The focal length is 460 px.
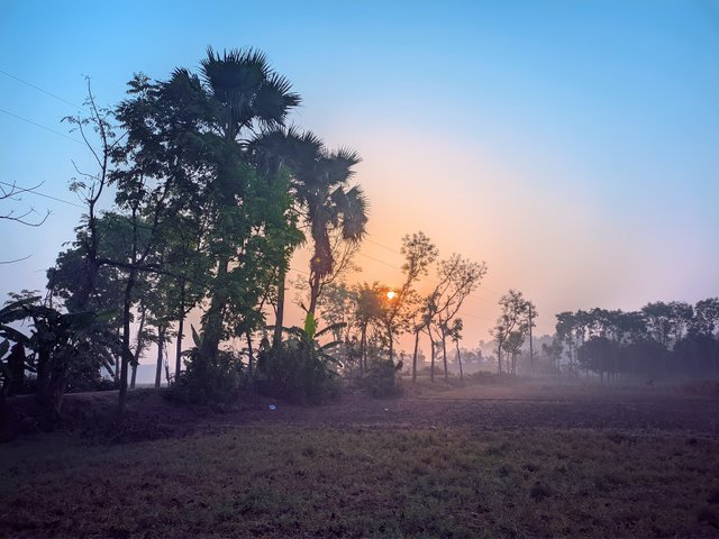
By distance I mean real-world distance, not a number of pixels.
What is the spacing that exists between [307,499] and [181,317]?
45.5 ft

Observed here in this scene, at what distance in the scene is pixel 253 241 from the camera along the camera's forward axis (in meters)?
20.6

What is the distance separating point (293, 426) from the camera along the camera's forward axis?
17719mm

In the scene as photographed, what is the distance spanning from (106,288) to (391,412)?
863 inches

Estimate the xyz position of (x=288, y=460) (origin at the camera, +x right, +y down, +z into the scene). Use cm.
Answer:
(-172, 462, 1115)

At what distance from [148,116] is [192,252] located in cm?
582

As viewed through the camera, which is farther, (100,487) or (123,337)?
(123,337)

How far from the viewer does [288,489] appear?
29.2 ft

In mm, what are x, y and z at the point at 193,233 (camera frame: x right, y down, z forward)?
(-7329, -1615, 20422)

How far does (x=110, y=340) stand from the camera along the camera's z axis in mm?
16719

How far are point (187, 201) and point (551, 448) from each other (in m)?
16.1

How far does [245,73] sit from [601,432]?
22.6 m

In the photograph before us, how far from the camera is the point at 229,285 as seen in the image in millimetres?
18844

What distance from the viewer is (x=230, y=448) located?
41.9 ft

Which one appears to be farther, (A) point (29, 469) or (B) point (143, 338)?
(B) point (143, 338)

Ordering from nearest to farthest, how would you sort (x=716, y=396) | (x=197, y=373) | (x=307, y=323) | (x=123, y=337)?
(x=123, y=337)
(x=197, y=373)
(x=307, y=323)
(x=716, y=396)

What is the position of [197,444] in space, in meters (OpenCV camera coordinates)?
(-4.71, 5.07, 13.41)

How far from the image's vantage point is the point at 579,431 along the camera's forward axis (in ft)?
50.4

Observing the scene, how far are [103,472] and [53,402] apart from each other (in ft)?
22.9

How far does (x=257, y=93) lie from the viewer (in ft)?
82.9

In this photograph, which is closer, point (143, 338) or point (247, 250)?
point (247, 250)

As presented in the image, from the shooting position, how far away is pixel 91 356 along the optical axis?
17031mm

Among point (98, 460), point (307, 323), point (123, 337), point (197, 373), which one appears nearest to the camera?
point (98, 460)
